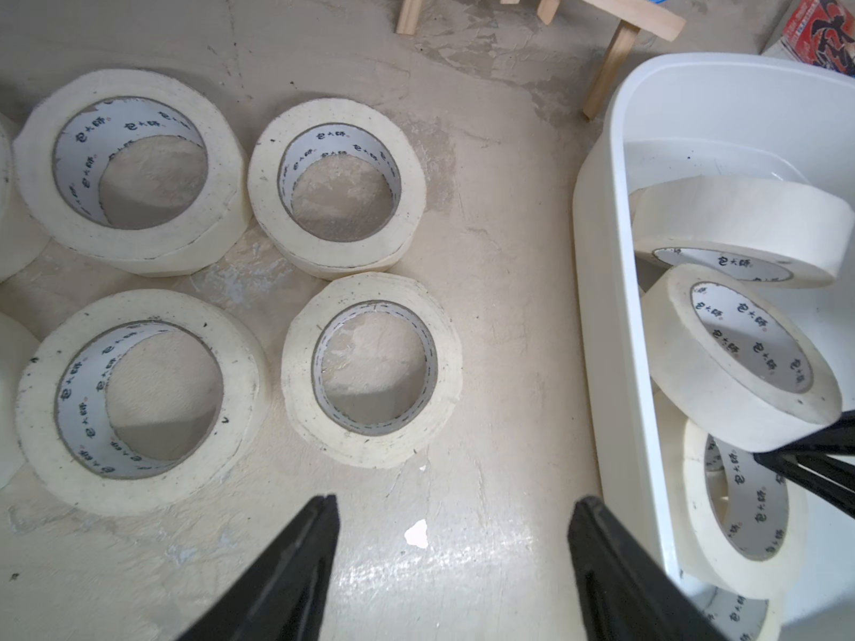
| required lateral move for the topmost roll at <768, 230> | right |
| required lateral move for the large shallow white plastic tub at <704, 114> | right |
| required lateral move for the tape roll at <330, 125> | left |
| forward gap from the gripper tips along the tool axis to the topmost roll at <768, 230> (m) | 0.129 |
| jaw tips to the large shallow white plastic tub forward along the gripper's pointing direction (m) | 0.277 |
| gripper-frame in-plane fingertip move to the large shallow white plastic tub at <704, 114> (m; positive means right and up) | [0.207, 0.091] |
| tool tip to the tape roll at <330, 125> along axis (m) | 0.215 |
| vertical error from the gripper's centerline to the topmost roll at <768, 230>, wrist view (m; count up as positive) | 0.037 |
